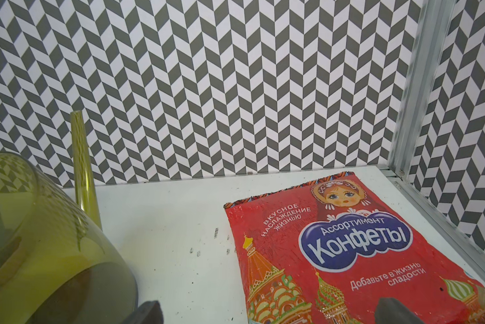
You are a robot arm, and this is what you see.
> How far laterally do the gripper fingers have to travel to be aligned with the red candy bag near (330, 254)?
70 mm right
> How much reach is still needed along the approach axis to get level with the red candy bag?
108 mm
